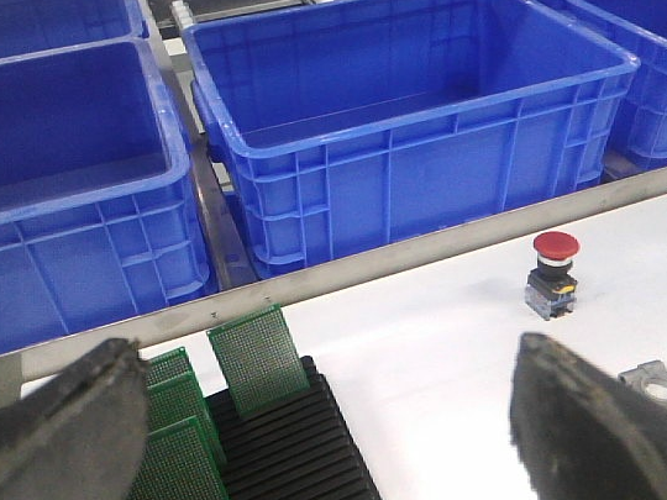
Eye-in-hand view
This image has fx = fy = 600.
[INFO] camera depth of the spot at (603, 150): 68.0 cm
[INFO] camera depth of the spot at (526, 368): 10.2 cm
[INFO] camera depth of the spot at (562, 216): 70.3 cm
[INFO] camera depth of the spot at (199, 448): 39.6 cm
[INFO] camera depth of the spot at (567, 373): 9.2 cm
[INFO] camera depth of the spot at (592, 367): 9.2 cm
